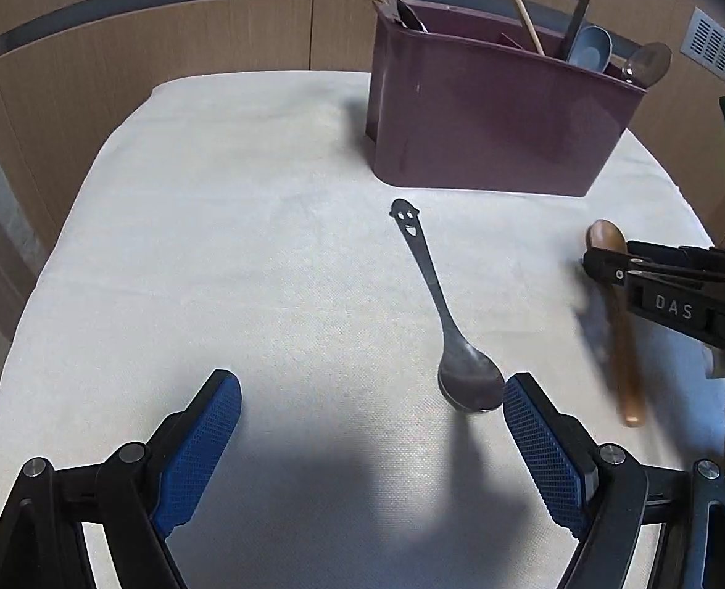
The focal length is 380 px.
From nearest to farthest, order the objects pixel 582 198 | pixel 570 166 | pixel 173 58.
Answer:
pixel 570 166 → pixel 582 198 → pixel 173 58

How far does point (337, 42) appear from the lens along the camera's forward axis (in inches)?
12.87

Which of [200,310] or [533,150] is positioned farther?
[533,150]

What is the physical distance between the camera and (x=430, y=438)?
0.14 m

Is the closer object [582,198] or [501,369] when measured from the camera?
[501,369]

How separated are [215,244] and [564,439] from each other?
183 mm

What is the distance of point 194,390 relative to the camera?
0.14m

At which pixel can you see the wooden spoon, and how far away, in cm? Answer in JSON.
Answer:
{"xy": [625, 346], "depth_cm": 17.4}

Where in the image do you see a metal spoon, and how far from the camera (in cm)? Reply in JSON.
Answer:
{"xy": [446, 327], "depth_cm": 17.6}

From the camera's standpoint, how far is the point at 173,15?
0.27 m

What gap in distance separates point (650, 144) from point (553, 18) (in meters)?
0.28

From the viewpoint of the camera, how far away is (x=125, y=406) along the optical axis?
135 millimetres

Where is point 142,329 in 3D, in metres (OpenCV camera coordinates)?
(-0.105, 0.018, 0.158)

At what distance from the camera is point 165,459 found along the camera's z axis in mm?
73

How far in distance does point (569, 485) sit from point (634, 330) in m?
0.16

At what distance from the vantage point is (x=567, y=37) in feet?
0.68

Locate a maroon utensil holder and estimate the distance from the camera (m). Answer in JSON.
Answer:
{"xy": [492, 118], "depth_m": 0.194}

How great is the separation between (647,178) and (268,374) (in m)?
0.37

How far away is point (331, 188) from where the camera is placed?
22.7 centimetres

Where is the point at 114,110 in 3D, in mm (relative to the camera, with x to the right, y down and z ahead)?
(-303, -216, 347)
